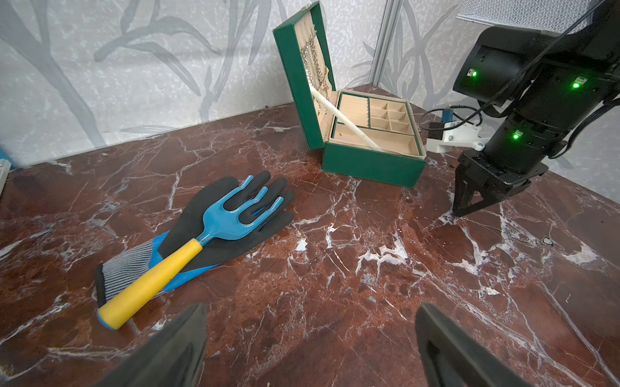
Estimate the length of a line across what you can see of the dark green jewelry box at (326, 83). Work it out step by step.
Physical size ≈ 29.8 cm
Opposite edges: (282, 23), (402, 186)
Size in the image = √((402 - 282)² + (186 - 23)²) = 202 px
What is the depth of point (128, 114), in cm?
43.4
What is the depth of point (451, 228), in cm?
34.4
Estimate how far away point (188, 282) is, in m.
0.253
